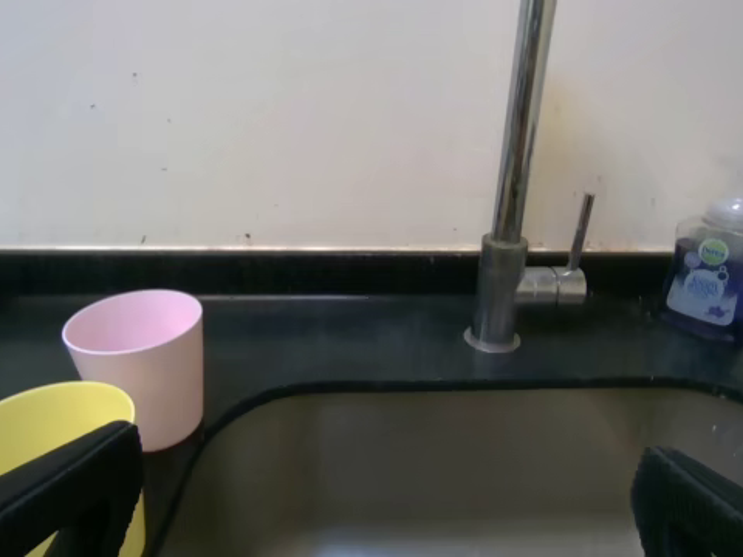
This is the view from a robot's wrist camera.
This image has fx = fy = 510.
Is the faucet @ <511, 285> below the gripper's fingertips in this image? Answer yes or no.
No.
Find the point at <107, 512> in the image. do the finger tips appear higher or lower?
Higher.
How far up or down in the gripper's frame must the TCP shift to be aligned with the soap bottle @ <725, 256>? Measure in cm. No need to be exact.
Down: 11 centimetres.
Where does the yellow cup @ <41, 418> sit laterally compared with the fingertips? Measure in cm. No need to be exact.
Left: 17 centimetres.
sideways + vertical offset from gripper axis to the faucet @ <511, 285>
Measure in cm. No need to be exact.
Right: 9 centimetres; down: 12 centimetres.
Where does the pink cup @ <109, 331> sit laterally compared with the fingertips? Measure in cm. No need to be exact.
Left: 18 centimetres.
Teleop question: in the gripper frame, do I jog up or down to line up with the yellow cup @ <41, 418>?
Down.
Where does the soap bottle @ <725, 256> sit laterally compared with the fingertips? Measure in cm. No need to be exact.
Right: 28 centimetres.
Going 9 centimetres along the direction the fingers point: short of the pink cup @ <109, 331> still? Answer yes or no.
Yes.
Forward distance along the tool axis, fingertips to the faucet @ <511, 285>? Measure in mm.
Approx. 285 millimetres.
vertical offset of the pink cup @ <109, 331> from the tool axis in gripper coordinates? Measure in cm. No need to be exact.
Down: 10 centimetres.
